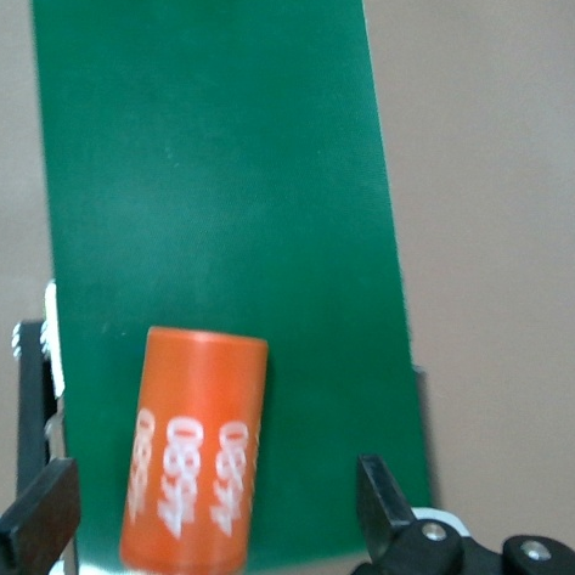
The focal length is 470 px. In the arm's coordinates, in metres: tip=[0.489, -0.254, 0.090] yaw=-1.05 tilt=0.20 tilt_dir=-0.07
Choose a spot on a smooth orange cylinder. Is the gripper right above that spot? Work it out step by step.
Smooth orange cylinder: at (193, 460)
Spot straight below the gripper: (221, 464)
Gap right in the image ≈ -0.009 m
Gap up in the image ≈ 0.003 m
Image right, in the arm's axes = (cos(yaw), sin(yaw)) = (cos(-1.05), sin(-1.05)) = (0.498, -0.867)
Image up, in the arm's axes = (-sin(yaw), cos(yaw)) = (0.867, 0.498)
Move = gap right × image right + gap up × image up = -0.009 × (0.498, -0.867) + 0.003 × (0.867, 0.498) = (-0.002, 0.009) m
Goal = tip + move = (0.489, -0.254) + (-0.002, 0.009) = (0.487, -0.245) m
Length of the move = √((-0.002)² + 0.009²) = 0.009 m
Lined up (within 0.02 m)? 0.009 < 0.02, so yes
